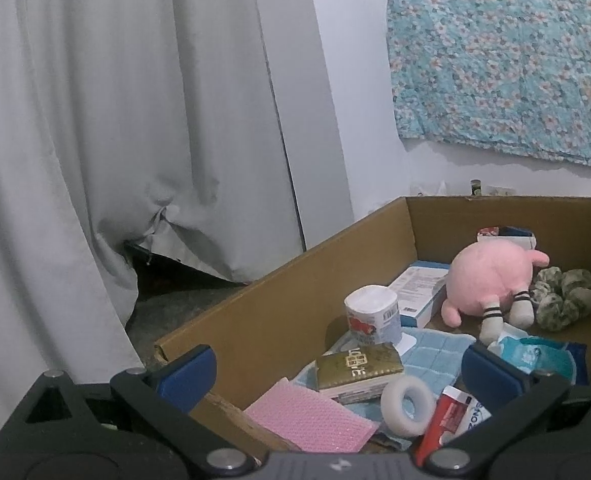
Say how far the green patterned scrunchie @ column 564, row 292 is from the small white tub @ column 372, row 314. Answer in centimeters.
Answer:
20.6 cm
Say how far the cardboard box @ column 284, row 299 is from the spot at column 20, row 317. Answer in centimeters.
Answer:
67.2 cm
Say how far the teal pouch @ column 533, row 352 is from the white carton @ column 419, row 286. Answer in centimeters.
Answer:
19.9 cm
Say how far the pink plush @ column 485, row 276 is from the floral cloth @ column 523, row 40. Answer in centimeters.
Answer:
140.4 cm
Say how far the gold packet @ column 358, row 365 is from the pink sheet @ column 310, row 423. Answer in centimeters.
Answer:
7.0 cm
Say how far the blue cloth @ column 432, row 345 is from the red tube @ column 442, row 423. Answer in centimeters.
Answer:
10.7 cm
